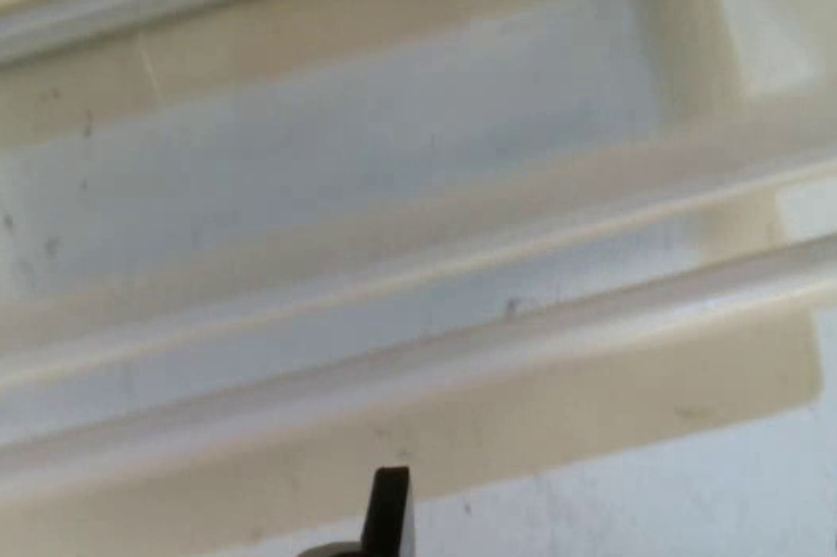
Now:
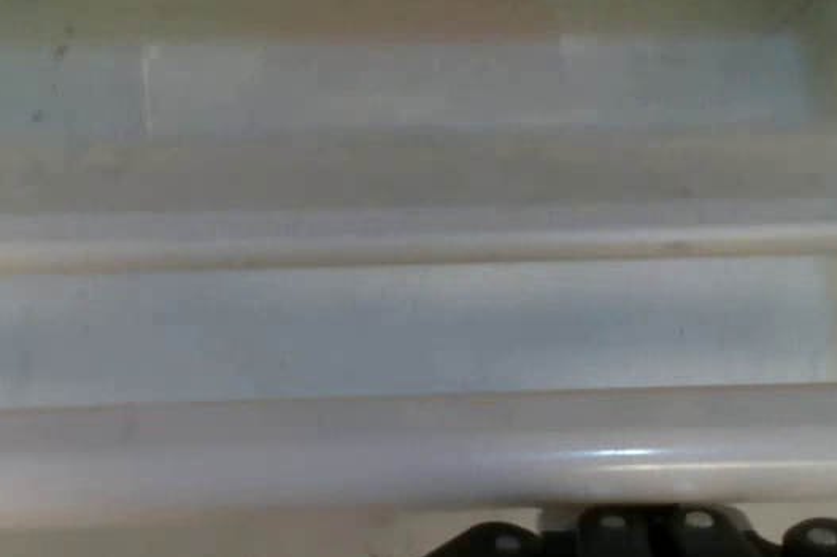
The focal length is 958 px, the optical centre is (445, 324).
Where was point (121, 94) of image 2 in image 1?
[135, 146]
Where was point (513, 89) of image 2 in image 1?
[415, 71]
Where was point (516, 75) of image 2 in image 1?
[415, 59]
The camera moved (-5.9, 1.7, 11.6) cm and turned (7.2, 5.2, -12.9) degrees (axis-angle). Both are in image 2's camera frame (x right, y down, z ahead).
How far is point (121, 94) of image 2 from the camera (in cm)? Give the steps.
In image 1: (135, 146)
Lens distortion: small
Without the rotation = (135, 146) rotated by (-7.2, -5.2, 12.9) degrees = (79, 189)
Disparity in y = 189 - 94 = 95 px
Pixels from centre = 189 - 324 = -135 px
Depth = (focal length · move down - pixels from centre · move ahead) / disparity = (958 · 1.7 - (-135) · 11.6) / 95 = (1628.6 - (-1566)) / 95 = 3194.6 / 95 = 33.6 cm
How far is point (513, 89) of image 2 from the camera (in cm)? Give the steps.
In image 1: (415, 71)
Lens distortion: small
Without the rotation = (415, 71) rotated by (-7.2, -5.2, 12.9) degrees = (373, 185)
Disparity in x = 373 - 513 = -140 px
Pixels from centre = 373 - 445 = -72 px
Depth = (focal length · move right - pixels from centre · move ahead) / disparity = (958 · (-5.9) - (-72) · 11.6) / (-140) = (-5652.2 - (-835.2)) / (-140) = -4817 / (-140) = 34.4 cm
